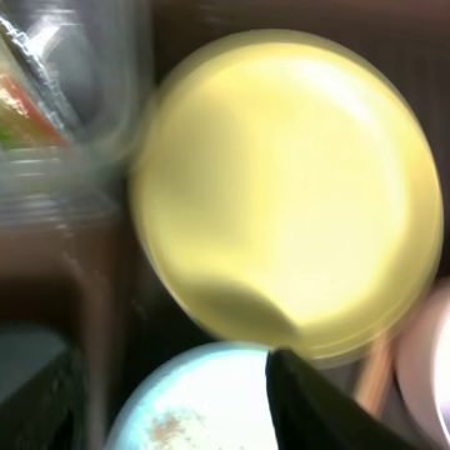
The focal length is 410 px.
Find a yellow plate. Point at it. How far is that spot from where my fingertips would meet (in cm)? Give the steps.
Where the fingertips would meet: pixel (168, 369), depth ~ 9.5 cm
Yellow plate: pixel (288, 200), depth ~ 25.1 cm
Forward = object depth - fingertip depth = 25.1 - 9.5 = 15.6 cm
Right of the fingertips ~ 7.2 cm
Down from the fingertips ~ -4.9 cm
Distance = sqrt(forward**2 + right**2 + down**2) = sqrt(15.6**2 + 7.2**2 + (-4.9)**2) = 17.9 cm
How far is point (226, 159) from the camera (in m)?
0.247
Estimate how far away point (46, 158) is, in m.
0.225
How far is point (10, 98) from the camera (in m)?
0.222
